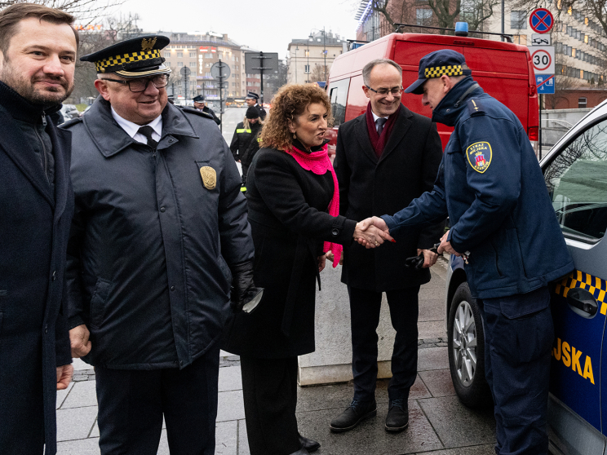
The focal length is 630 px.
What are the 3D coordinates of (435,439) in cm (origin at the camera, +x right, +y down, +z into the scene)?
(70, 113, 332)

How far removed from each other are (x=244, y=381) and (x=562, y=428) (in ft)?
4.84

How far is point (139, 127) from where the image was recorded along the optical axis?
7.52 ft

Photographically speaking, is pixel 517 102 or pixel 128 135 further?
pixel 517 102

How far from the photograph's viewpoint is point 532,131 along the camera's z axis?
8.38m

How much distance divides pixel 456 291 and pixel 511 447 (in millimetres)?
1260

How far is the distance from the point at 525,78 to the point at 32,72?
747cm

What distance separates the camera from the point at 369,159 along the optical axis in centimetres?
346

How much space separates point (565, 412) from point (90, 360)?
1.90 meters

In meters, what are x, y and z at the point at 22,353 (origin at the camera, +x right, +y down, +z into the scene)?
(-0.80, 0.36, 1.78)

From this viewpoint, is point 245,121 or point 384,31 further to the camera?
point 384,31

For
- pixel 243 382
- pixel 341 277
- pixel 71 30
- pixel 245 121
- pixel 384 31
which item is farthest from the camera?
pixel 384 31

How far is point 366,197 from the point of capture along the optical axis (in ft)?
11.5

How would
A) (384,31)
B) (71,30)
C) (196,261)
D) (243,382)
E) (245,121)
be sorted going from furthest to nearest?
(384,31) > (245,121) > (243,382) > (196,261) > (71,30)

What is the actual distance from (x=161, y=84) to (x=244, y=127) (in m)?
8.99

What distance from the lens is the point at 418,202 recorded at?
3.23 meters

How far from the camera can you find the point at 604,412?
222cm

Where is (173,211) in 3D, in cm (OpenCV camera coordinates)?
(-46, -6, 223)

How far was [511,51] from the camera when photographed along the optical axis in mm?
8000

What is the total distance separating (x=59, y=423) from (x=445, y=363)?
2.53 m

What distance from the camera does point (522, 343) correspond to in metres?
2.50

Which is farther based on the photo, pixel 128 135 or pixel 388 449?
pixel 388 449

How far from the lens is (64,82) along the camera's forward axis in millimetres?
1861
